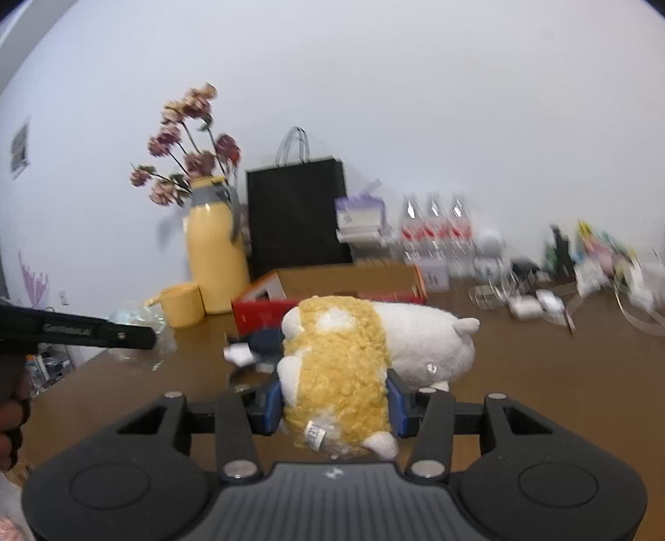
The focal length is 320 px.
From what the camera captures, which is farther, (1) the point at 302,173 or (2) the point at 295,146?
(2) the point at 295,146

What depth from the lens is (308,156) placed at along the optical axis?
82.6 cm

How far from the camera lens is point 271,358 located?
42.8 centimetres

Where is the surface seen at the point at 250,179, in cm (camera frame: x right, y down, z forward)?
(-20.9, -23.5, 78.2)

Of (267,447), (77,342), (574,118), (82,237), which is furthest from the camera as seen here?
(82,237)

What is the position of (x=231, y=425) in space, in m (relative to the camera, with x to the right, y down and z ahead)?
(-0.026, 0.039, 0.071)

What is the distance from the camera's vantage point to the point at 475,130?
27.78 inches

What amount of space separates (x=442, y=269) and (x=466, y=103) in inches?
17.48

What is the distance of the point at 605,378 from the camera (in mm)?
279

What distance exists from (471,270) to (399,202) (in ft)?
0.837

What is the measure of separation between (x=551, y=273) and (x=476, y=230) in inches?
9.28

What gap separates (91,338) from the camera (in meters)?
0.144

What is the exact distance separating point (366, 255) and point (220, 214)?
346mm

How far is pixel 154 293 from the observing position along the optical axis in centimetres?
108.4

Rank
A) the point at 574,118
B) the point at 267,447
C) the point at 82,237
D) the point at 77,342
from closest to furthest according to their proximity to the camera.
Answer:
the point at 77,342, the point at 267,447, the point at 574,118, the point at 82,237

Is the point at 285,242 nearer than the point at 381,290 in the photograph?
No

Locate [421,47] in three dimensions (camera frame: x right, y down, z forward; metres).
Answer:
(0.233, -0.601, 0.680)

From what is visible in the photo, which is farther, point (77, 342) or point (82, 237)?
point (82, 237)

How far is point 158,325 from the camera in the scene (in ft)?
0.665

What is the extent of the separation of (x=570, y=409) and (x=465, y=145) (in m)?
0.668

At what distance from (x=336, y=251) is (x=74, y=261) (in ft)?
4.411

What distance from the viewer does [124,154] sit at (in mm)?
979

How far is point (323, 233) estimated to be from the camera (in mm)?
761
